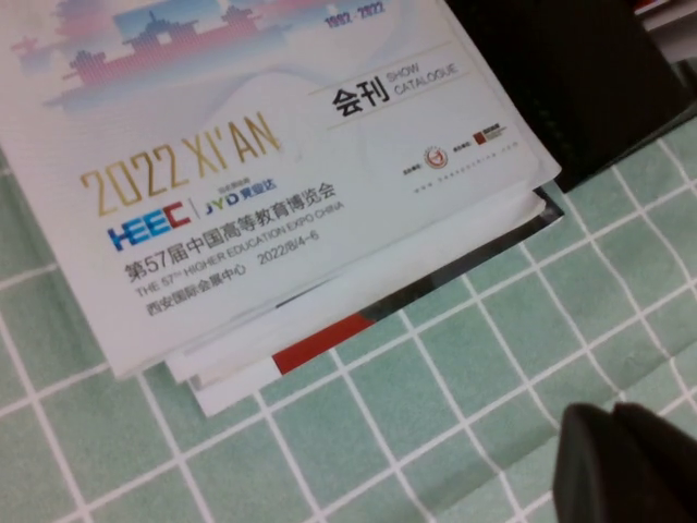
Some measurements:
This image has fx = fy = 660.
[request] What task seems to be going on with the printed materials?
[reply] Probably picking up or tidying books
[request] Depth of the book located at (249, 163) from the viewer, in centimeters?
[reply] 27.9
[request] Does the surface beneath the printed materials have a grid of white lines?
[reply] Yes, white lines form a grid across the green surface.
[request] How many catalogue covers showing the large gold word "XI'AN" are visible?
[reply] There is one such cover visible.
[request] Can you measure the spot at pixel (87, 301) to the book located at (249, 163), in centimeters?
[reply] 8.6
